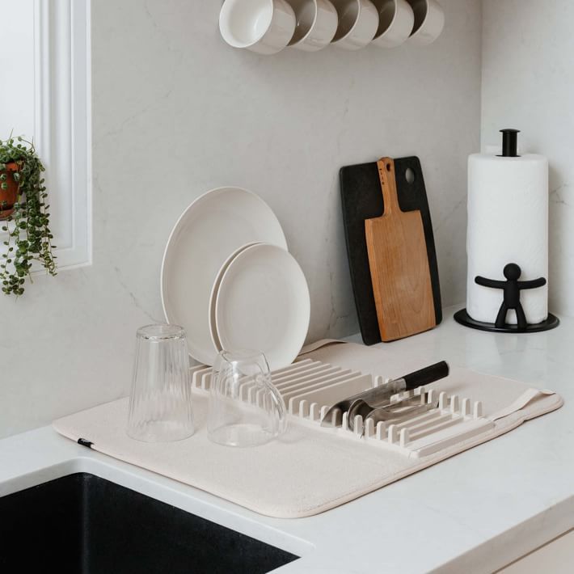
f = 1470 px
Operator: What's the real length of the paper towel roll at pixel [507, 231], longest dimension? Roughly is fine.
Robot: ~0.3 m.
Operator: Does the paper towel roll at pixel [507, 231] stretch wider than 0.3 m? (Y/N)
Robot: N.
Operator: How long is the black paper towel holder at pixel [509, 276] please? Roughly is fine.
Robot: ~0.3 m.
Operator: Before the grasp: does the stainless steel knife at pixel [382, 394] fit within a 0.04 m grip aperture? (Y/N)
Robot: Y.
